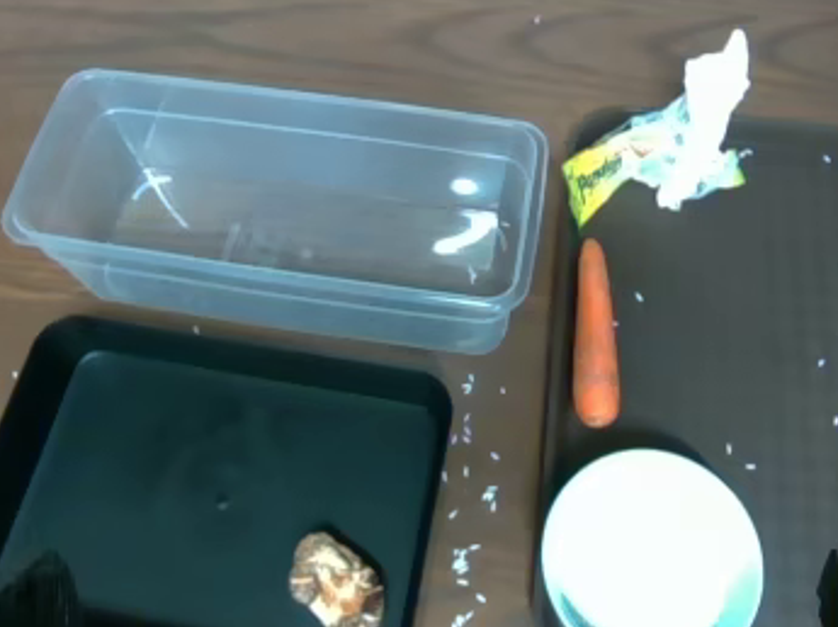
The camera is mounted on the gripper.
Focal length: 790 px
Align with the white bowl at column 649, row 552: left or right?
right
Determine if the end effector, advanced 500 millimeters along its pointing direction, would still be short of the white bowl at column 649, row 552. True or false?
False.
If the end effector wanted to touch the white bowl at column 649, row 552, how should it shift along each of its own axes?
Right by 114 millimeters, down by 258 millimeters and forward by 278 millimeters.
